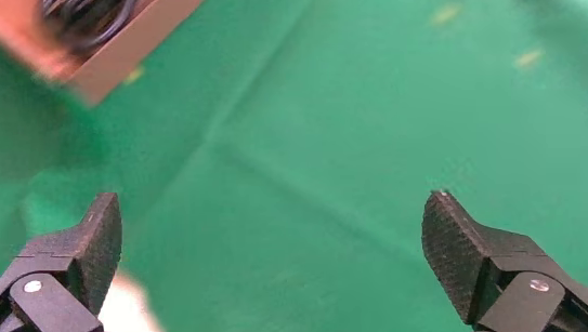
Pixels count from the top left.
Between point (122, 290) and point (26, 79), the greater distance from the camera belongs to point (26, 79).
The distance from the camera to point (18, 75) is 36cm.
Measured in 3D, the distance from point (409, 239) to point (18, 75) is 32cm.
The z-distance from the camera to point (409, 239) is 31cm.
From the viewpoint of this photo, point (10, 88) is 35cm away.
Straight-line distance, point (15, 195) to point (10, 88): 9cm.
The depth of point (524, 221) is 31cm.
From the viewpoint of this photo, point (15, 195) is 33cm away.
